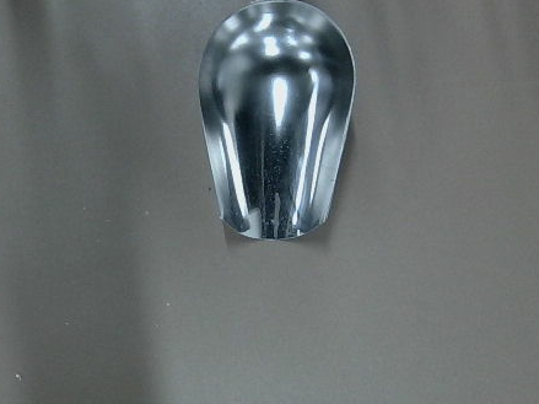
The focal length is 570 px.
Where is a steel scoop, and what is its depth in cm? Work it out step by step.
Position in the image: (279, 138)
Opposite edges: (199, 90), (354, 90)
Size in the image = 354 - 199 = 155 px
Physical size ≈ 9.6 cm
Distance from the camera = focal length × physical size / size in the image = 570 × 9.6 / 155 = 35.3 cm
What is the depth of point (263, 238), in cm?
37.4
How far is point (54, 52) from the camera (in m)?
0.393
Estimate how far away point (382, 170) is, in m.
0.383
